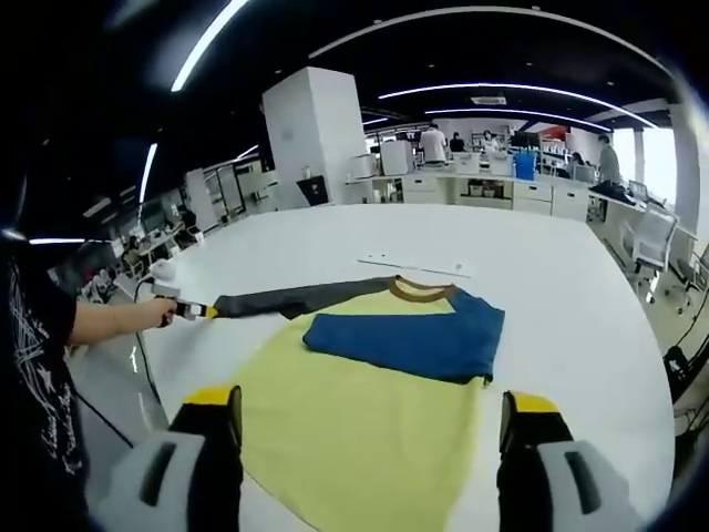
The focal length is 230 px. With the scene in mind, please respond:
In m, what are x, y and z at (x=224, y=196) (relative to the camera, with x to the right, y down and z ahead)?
(-4.003, -2.419, 5.339)

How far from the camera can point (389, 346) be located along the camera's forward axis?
33.4 cm

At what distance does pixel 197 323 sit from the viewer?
475 millimetres

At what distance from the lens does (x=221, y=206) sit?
210.13 inches

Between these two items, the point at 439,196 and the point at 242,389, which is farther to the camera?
the point at 439,196

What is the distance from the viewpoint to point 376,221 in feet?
3.02

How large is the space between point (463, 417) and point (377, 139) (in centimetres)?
677.4

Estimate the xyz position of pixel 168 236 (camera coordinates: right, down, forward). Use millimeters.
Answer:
(-4175, -977, 3528)

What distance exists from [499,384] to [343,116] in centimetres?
349.6

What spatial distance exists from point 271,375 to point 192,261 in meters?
1.10

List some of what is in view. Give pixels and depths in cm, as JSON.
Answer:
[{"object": "yellow shirt", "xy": [367, 432], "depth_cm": 22.4}]

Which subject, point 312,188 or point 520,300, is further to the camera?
point 312,188

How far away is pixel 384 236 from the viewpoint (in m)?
0.75

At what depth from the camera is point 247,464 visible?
0.19 m

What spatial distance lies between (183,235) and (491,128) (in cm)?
805.4

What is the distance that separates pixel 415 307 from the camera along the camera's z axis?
0.40 meters

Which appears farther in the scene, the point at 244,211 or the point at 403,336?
the point at 244,211

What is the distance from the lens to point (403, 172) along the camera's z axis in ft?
7.62
